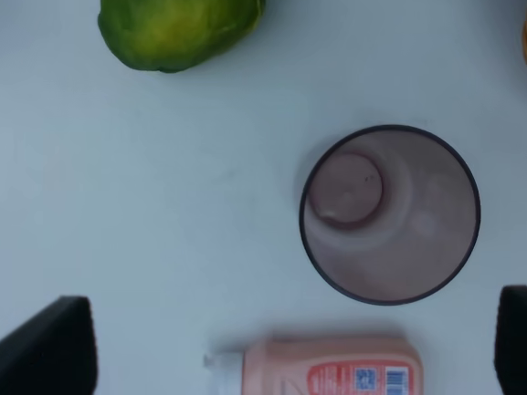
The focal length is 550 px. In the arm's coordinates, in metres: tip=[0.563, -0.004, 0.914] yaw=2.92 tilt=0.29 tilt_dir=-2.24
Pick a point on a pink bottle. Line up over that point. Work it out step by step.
Pink bottle: pixel (342, 367)
Where the gripper would land: (239, 191)
Gap right in the picture ≈ 0.051 m
Gap up in the picture ≈ -0.089 m
Picture right, in the arm's axes = (cos(yaw), sin(yaw)) = (cos(2.92), sin(2.92)) = (-0.976, 0.220)
Picture up, in the arm's axes = (-sin(yaw), cos(yaw)) = (-0.220, -0.976)
Move = gap right × picture right + gap up × picture up = 0.051 × (-0.976, 0.220) + (-0.089) × (-0.220, -0.976) = (-0.030, 0.098) m
Target = tip + move = (0.563, -0.004) + (-0.030, 0.098) = (0.533, 0.094) m
Distance to move = √((-0.030)² + 0.098²) = 0.102 m
Lined up before moving (within 0.02 m)? 0.102 ≥ 0.02, so no
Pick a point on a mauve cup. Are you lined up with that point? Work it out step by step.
Mauve cup: pixel (389, 213)
Where the gripper would land: (239, 191)
Gap right in the picture ≈ 0.080 m
Gap up in the picture ≈ -0.011 m
Picture right, in the arm's axes = (cos(yaw), sin(yaw)) = (cos(2.92), sin(2.92)) = (-0.976, 0.220)
Picture up, in the arm's axes = (-sin(yaw), cos(yaw)) = (-0.220, -0.976)
Move = gap right × picture right + gap up × picture up = 0.080 × (-0.976, 0.220) + (-0.011) × (-0.220, -0.976) = (-0.076, 0.028) m
Target = tip + move = (0.563, -0.004) + (-0.076, 0.028) = (0.487, 0.024) m
Distance to move = √((-0.076)² + 0.028²) = 0.081 m
Lined up (within 0.02 m)? 0.081 ≥ 0.02, so no
